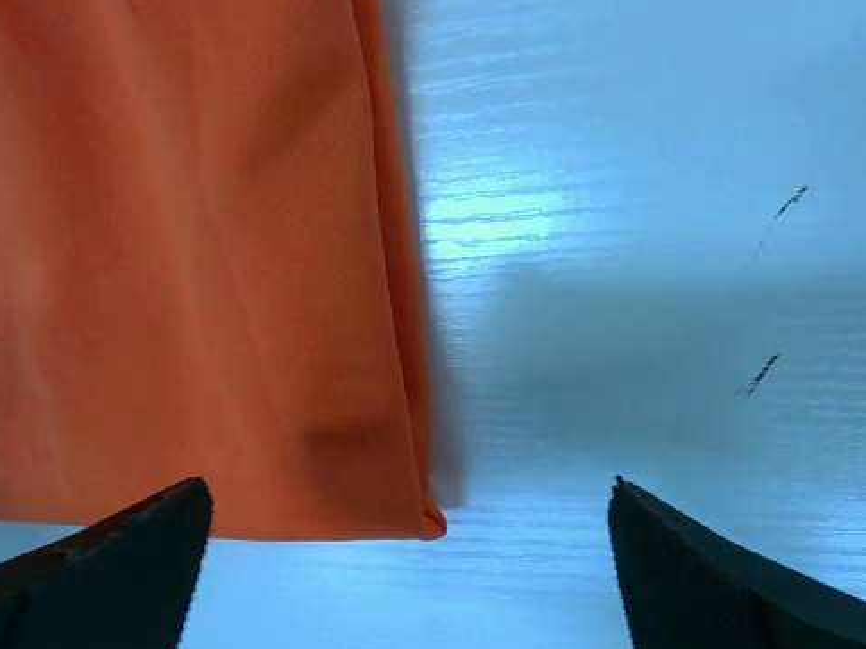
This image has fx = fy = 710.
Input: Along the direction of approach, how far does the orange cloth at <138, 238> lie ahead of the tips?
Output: Approximately 6.9 centimetres
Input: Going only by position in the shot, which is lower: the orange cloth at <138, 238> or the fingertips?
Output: The fingertips
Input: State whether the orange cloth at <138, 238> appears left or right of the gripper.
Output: Left
